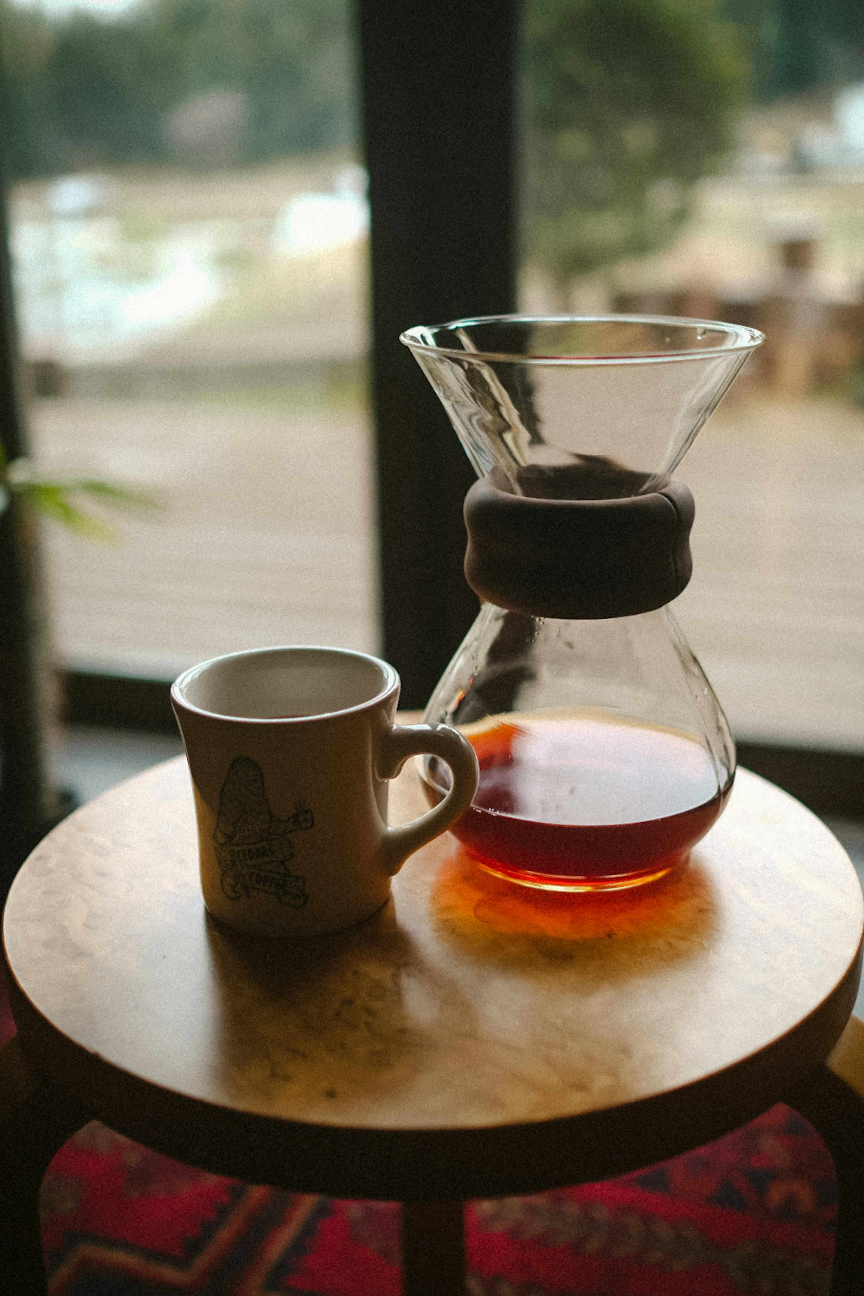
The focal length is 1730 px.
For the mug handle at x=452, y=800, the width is 0.035 m.
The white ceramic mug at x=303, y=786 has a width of 0.099 m.
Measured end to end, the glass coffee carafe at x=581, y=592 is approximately 0.215 m.
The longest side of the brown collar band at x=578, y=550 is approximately 0.079 m.
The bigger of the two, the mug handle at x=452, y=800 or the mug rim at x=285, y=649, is the mug rim.
